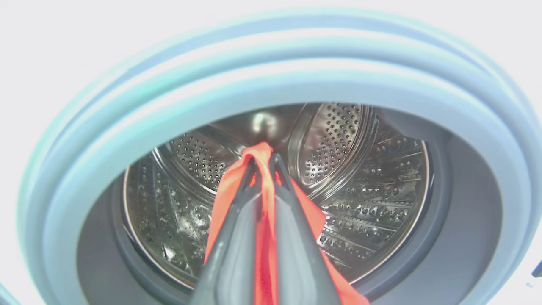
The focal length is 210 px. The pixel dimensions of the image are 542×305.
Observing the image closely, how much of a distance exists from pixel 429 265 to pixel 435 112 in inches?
8.19

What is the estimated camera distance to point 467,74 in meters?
0.09

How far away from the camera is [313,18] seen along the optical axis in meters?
0.08

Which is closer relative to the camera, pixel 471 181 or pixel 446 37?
pixel 446 37

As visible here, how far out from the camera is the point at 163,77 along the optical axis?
3.36 inches

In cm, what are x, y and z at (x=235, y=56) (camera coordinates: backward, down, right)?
(-8.5, -3.7, -1.4)

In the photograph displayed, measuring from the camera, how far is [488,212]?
0.475 ft

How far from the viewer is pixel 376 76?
0.284ft

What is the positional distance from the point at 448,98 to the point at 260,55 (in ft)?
0.28

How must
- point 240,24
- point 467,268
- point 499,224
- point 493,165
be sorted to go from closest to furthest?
point 240,24, point 493,165, point 499,224, point 467,268

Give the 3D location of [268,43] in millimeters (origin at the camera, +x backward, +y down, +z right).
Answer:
(-83, -42, -1)

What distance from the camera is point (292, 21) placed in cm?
8.2

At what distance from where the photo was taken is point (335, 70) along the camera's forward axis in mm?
86

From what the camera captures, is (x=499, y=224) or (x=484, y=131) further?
(x=499, y=224)

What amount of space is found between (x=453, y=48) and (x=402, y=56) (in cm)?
2.4

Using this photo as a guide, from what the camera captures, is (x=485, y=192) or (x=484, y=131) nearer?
(x=484, y=131)

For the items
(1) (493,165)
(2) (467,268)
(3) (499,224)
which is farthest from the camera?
(2) (467,268)

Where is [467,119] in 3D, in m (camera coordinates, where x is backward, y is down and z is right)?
(-0.095, -0.013, 0.093)

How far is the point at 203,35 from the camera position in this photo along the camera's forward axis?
8.3 centimetres

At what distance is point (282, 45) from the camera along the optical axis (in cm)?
8.4

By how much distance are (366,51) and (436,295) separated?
9.92 inches

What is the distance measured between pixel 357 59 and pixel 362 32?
0.035 ft

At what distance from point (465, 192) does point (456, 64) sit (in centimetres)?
13.4
